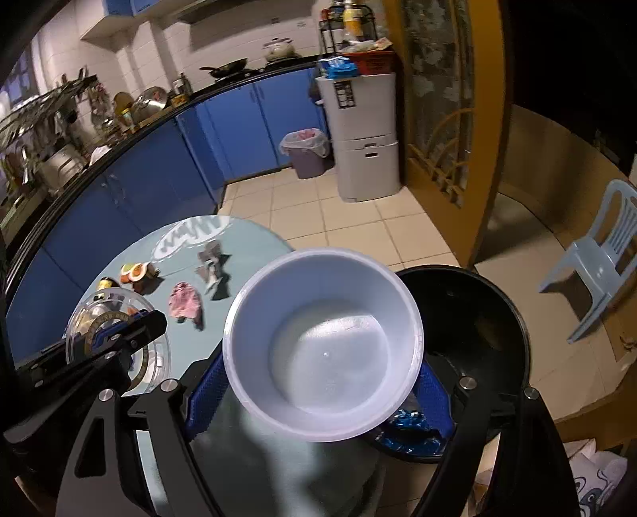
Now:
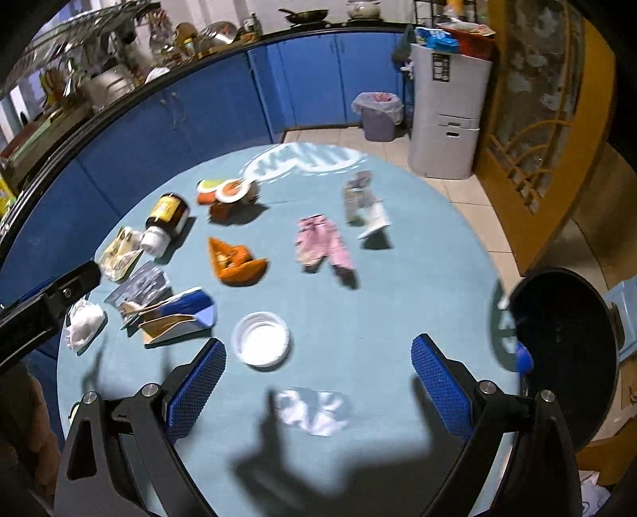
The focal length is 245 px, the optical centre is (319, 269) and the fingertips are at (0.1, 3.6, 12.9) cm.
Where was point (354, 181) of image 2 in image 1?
[203, 252]
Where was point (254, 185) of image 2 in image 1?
[150, 266]
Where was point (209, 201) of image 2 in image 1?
[126, 281]
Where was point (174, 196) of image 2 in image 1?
[108, 279]
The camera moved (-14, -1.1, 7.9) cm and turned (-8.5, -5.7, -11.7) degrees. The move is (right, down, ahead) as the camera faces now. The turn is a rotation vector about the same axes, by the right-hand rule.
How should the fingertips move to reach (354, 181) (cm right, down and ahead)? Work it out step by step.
Match in image 1: (203, 252)
Lens distortion: too large to triangulate
Estimated depth: about 21.0 cm
Right of the camera: about 3.3 cm
Down from the camera: about -8.1 cm
From the fingertips = (right, down, depth) - fingertips = (3.3, -8.1, 21.0) - (0.1, 3.6, 12.9) = (3.2, -11.7, 8.1) cm
Would the fingertips close on that exact spot? no
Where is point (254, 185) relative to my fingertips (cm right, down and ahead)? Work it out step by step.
Match in image 1: (150, 266)
Lens distortion: too large to triangulate
Estimated depth: about 23.1 cm
Right of the camera: about -6.6 cm
Down from the camera: about -8.5 cm
From the fingertips = (right, down, depth) - fingertips = (-6.6, -8.5, 23.1) - (0.1, 3.6, 12.9) = (-6.7, -12.1, 10.2) cm
Would the fingertips close on that exact spot? no
